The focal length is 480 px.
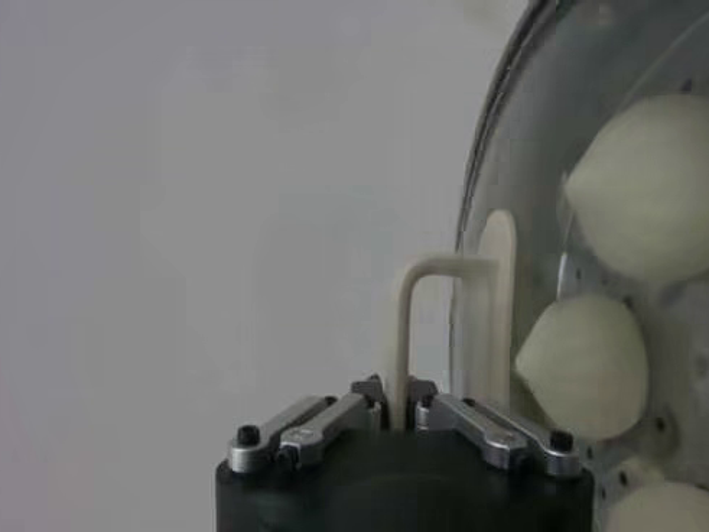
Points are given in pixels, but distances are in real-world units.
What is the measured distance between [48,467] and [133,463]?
82mm

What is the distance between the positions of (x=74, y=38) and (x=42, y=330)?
29.0cm

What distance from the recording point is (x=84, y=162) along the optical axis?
478 mm

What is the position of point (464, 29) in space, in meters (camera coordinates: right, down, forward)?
(0.114, -0.244, 0.485)

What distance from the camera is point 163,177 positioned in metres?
0.484

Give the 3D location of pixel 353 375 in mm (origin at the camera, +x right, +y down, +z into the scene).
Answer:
(-1, 111, 483)

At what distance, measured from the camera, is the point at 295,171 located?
488 mm

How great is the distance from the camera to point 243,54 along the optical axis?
483 mm

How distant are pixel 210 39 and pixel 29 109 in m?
0.189

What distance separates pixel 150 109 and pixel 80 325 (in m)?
0.226

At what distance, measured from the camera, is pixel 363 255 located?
487 millimetres

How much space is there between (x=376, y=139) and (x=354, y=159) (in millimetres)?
31

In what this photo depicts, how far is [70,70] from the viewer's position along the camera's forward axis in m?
0.477

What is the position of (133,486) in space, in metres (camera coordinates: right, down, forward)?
(-0.218, 0.218, 0.474)

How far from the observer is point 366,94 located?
1.598 ft

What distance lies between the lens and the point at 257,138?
48.8 centimetres

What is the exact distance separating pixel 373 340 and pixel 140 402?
0.239 m

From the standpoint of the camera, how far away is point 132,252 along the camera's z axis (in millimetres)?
482
